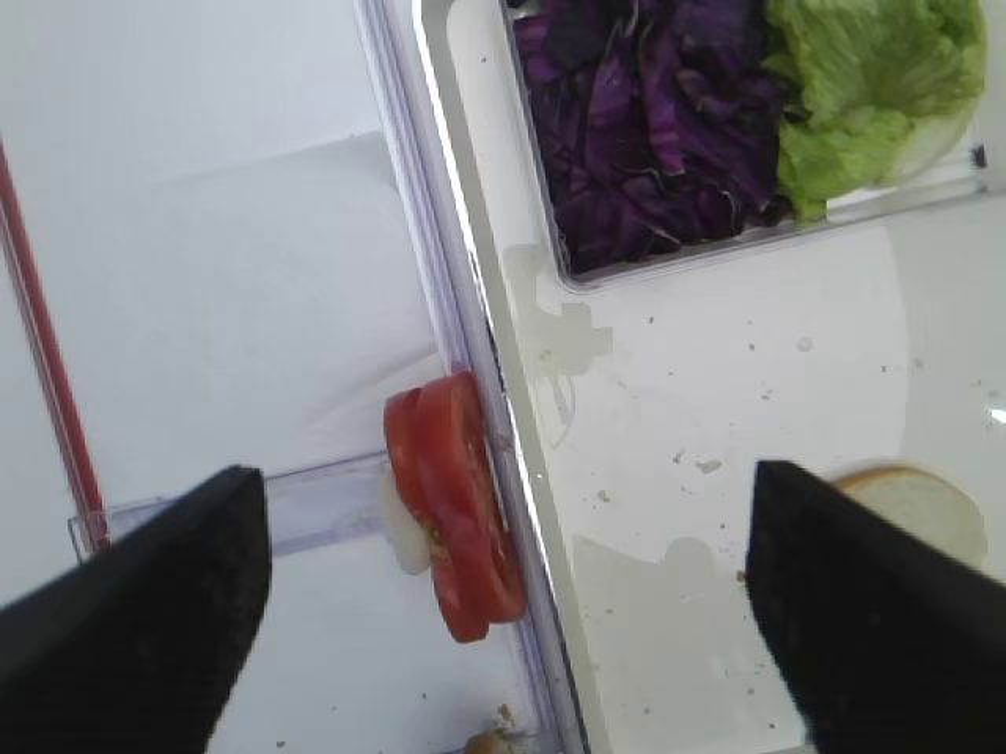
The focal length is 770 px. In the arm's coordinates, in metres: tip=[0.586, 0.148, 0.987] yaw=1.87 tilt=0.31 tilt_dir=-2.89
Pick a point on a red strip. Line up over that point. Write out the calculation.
Red strip: pixel (36, 318)
Going straight down, the gripper lands at: (495, 379)
Gap right in the image ≈ -0.189 m
Gap up in the image ≈ 0.024 m
Image right, in the arm's axes = (cos(yaw), sin(yaw)) = (cos(1.87), sin(1.87)) = (-0.295, 0.956)
Image up, in the arm's axes = (-sin(yaw), cos(yaw)) = (-0.956, -0.295)
Move = gap right · image right + gap up · image up = -0.189 · (-0.295, 0.956) + 0.024 · (-0.956, -0.295) = (0.033, -0.188) m
New position = tip + move = (0.586, 0.148) + (0.033, -0.188) = (0.619, -0.040) m
Length of the move = √(0.033² + (-0.188)²) = 0.191 m
Lined up to begin with (within 0.02 m)? 0.191 ≥ 0.02, so no
